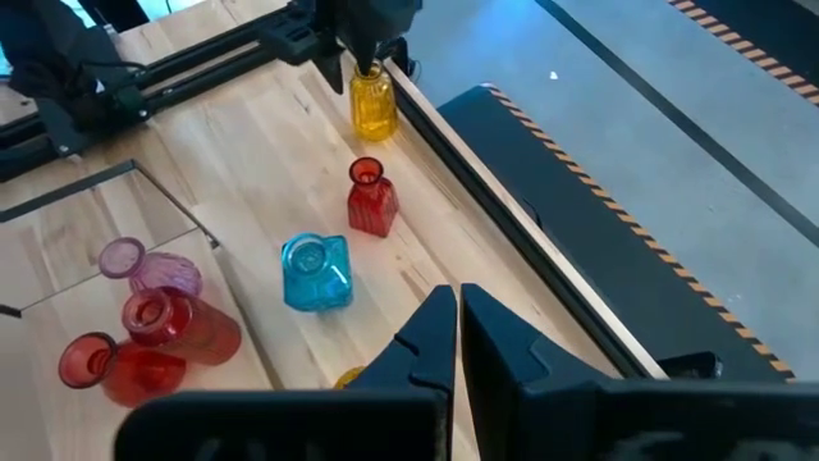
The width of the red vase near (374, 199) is 5.9 cm.
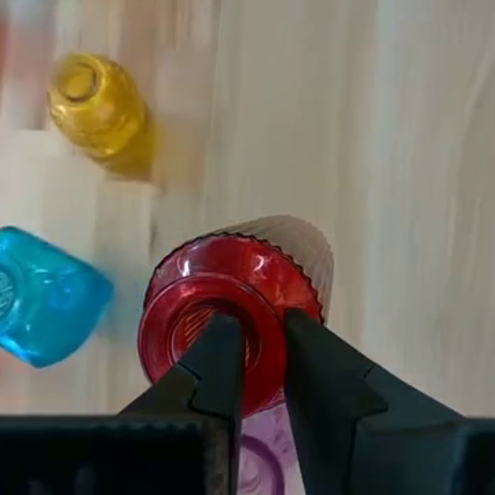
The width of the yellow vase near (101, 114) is 5.5 cm.
